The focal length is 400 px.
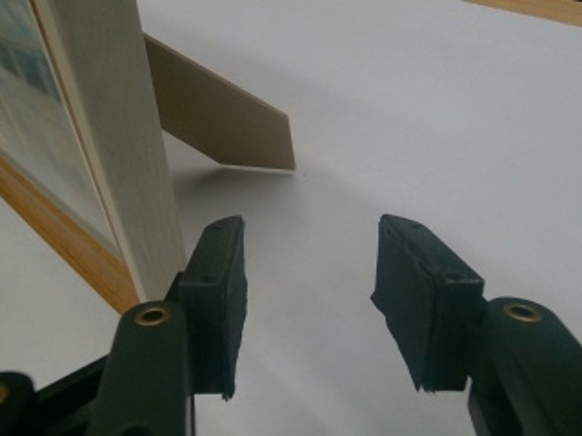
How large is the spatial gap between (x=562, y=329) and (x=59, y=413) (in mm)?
79

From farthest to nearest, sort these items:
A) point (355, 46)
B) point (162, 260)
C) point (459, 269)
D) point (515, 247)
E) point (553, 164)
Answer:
point (355, 46) > point (553, 164) > point (515, 247) > point (162, 260) > point (459, 269)

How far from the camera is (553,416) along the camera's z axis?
0.05 meters

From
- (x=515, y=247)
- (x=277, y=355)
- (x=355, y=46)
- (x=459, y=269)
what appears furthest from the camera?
(x=355, y=46)

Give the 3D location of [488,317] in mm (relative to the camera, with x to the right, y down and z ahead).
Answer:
(33, 17, 67)

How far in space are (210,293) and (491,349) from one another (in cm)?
4.7

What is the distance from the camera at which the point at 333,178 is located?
224 millimetres

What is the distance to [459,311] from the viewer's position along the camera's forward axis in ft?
0.24

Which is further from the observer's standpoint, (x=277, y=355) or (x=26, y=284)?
(x=26, y=284)

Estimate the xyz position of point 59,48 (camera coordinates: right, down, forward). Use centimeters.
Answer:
(-4.0, -2.9, 6.6)

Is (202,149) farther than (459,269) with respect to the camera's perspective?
Yes

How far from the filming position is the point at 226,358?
71mm

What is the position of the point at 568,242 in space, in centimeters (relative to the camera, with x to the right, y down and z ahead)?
(12.8, 1.1, 18.5)

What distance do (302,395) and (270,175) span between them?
0.405 ft

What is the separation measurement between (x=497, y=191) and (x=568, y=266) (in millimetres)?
49

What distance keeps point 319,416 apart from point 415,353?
81mm

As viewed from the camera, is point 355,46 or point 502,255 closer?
point 502,255

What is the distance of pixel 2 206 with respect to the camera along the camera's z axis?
0.23m

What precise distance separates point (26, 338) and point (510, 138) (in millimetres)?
274

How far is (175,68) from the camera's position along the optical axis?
0.586ft

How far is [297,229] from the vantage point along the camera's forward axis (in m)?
0.20

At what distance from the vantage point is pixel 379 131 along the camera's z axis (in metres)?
0.25

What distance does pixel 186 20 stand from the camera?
37.8 cm
